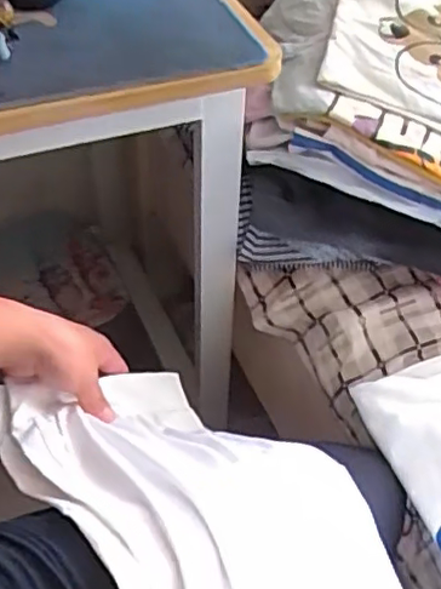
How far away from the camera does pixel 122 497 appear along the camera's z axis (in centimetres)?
48.7

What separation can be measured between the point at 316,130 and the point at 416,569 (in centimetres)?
38.8

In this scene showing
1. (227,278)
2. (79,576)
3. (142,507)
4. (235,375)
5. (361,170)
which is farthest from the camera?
(235,375)

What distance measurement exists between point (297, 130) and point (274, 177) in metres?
0.050

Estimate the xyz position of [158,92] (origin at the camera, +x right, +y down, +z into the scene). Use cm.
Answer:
(-4.4, -14.5, 50.5)

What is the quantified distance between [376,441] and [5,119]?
38.0 centimetres

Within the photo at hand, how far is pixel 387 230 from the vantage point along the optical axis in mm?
631

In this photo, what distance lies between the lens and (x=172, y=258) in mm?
1122

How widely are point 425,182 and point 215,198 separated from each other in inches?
8.40

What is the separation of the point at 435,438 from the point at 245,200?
0.279m

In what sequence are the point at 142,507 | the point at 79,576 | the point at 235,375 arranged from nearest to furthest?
1. the point at 79,576
2. the point at 142,507
3. the point at 235,375

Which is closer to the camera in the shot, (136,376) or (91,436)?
(91,436)

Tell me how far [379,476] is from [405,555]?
74 millimetres

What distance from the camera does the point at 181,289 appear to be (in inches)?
46.40

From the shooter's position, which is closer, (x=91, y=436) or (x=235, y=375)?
(x=91, y=436)

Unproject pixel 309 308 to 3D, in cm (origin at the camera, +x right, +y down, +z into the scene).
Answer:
(8.7, 1.3, 68.1)

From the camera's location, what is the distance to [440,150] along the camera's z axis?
61.6cm

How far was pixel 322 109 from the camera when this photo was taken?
1.964 feet

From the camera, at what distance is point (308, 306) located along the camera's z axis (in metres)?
0.680

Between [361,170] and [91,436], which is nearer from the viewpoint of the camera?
[91,436]

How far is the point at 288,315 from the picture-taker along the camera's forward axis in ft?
2.238

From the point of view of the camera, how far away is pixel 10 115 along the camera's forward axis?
474 millimetres

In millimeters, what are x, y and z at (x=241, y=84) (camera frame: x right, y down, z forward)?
(17, -161, 533)
